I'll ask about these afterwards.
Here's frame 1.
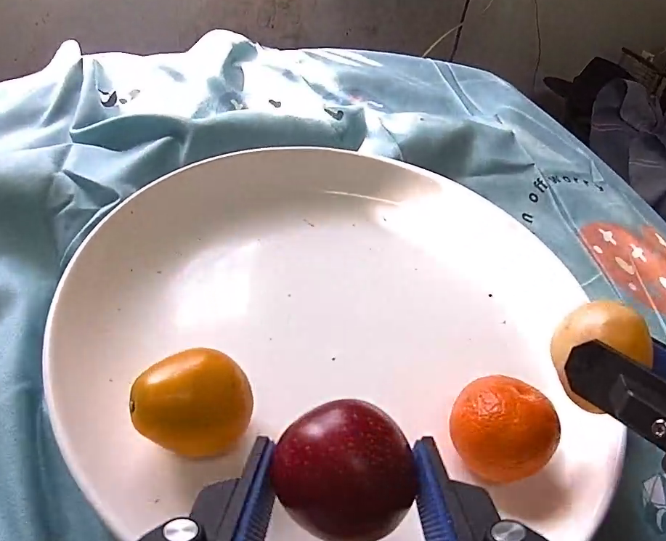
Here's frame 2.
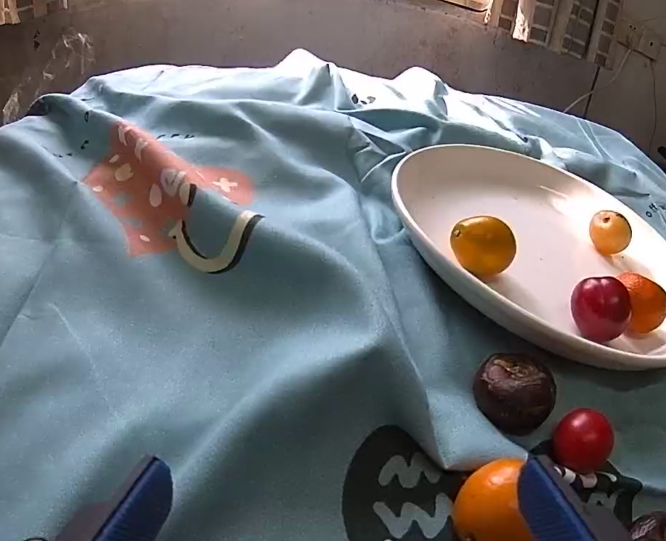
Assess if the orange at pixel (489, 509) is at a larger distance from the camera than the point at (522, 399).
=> Nope
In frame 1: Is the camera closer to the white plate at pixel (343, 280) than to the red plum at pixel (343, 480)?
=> Nope
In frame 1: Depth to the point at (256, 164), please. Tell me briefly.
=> Estimated at 252 mm.
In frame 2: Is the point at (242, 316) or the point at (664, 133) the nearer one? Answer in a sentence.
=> It's the point at (242, 316).
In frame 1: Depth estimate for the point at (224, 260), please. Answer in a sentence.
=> The depth is 222 mm.
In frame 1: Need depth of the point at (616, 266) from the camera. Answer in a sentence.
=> That's 286 mm.
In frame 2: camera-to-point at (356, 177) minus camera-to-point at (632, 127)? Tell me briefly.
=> -722 mm.
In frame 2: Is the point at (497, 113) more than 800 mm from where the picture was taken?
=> Nope
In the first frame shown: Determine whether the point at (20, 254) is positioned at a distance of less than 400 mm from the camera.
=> Yep
